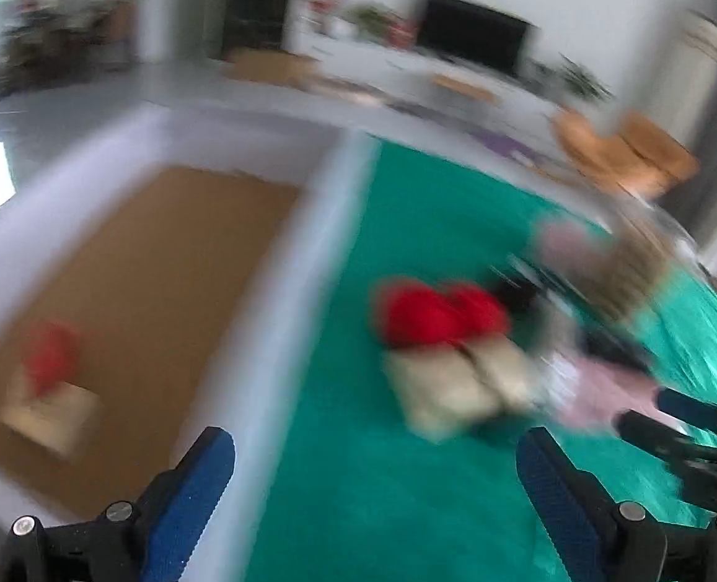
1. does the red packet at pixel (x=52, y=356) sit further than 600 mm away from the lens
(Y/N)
N
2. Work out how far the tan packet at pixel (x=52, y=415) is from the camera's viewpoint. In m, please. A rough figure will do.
Close to 0.22 m.
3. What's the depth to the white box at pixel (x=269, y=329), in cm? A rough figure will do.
23 cm from the camera.
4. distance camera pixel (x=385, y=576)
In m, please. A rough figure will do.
It's 0.20 m away.
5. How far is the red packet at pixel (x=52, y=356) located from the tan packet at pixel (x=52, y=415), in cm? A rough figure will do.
7 cm or so.
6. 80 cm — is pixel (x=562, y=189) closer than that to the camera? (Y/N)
N
